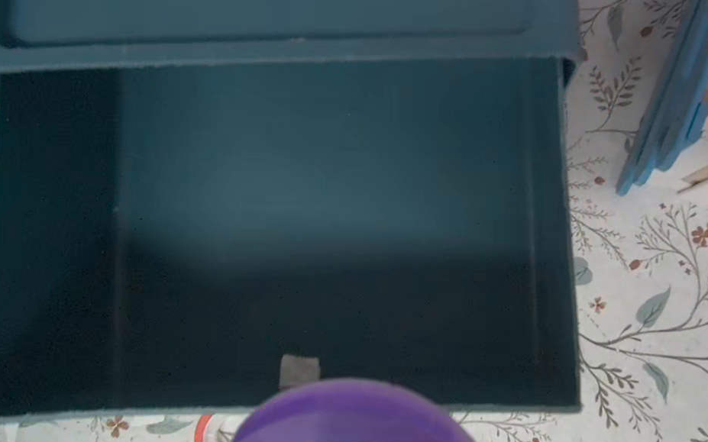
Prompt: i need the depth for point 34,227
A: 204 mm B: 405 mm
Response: A

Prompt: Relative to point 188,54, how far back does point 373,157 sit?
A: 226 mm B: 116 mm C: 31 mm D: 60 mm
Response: D

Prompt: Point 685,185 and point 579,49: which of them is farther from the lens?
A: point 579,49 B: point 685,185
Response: B

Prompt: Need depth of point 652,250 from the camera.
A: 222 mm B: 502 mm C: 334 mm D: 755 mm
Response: C

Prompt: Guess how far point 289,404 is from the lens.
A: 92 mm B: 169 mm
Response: A

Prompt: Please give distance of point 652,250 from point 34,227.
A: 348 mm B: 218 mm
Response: A

